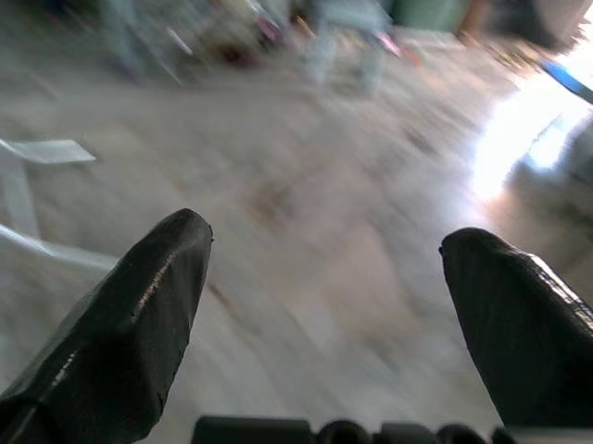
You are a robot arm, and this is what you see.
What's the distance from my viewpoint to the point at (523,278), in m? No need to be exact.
Somewhere near 0.07 metres.
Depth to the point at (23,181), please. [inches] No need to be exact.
The point at (23,181) sits about 39 inches away.
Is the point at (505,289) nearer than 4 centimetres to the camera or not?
no
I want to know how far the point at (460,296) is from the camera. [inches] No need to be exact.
4 inches, roughly.
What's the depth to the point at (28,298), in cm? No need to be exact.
It's roughly 82 centimetres from the lens.
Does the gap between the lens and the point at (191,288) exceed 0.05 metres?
yes
